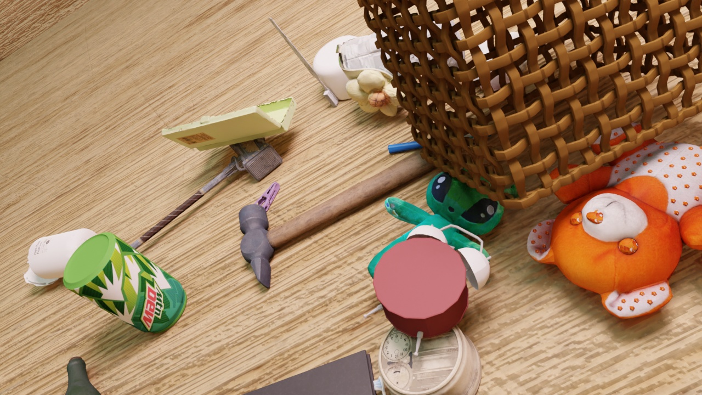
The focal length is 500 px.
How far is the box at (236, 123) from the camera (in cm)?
80.0
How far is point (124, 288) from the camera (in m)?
0.628
